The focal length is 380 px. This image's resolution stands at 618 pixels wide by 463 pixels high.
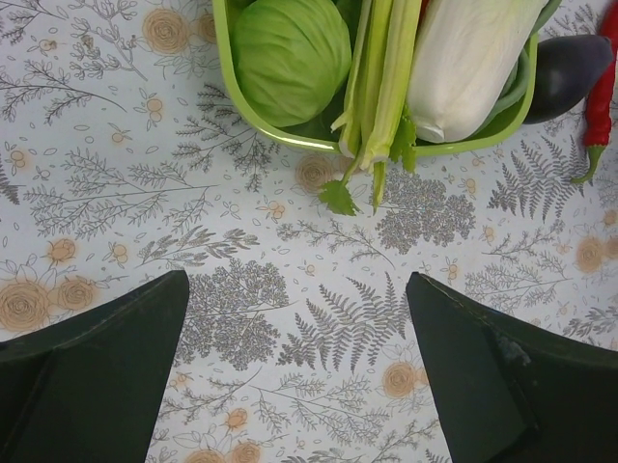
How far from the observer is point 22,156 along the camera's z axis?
1.010 ft

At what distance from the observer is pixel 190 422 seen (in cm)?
35.3

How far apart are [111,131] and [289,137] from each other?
0.161 metres

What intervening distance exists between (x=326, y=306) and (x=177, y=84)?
0.250m

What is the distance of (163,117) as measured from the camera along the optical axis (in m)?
0.333

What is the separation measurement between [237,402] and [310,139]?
25.6 centimetres

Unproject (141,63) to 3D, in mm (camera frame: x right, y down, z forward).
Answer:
(-139, -149, 326)

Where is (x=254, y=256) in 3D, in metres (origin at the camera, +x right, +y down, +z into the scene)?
(-0.044, 0.020, 0.360)

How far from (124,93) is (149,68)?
0.100 ft

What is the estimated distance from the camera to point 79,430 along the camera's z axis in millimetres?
78

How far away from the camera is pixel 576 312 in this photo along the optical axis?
0.464 m

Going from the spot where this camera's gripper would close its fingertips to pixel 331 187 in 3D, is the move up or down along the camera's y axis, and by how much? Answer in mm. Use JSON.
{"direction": "up", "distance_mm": 59}

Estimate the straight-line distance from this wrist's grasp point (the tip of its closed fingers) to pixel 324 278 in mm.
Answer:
232

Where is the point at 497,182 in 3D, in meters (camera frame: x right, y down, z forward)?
(0.221, -0.059, 0.424)

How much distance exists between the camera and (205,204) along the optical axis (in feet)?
1.134

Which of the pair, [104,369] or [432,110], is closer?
[104,369]

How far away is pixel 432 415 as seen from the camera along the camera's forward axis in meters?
0.419

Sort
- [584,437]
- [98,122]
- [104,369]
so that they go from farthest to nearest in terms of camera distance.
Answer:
[98,122] → [104,369] → [584,437]

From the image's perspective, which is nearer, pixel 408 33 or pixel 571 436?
pixel 571 436

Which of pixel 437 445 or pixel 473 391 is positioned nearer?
pixel 473 391

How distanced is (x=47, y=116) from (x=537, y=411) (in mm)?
374

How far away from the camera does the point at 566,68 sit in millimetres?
356

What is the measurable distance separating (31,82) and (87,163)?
76 mm

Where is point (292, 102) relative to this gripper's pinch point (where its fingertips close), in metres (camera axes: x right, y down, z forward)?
(-0.005, -0.115, 0.127)

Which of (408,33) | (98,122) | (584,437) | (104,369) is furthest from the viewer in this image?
(98,122)

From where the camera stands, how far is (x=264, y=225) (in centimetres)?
36.0

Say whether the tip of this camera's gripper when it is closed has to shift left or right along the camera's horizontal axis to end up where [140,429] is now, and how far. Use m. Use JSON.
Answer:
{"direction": "left", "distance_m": 0.045}
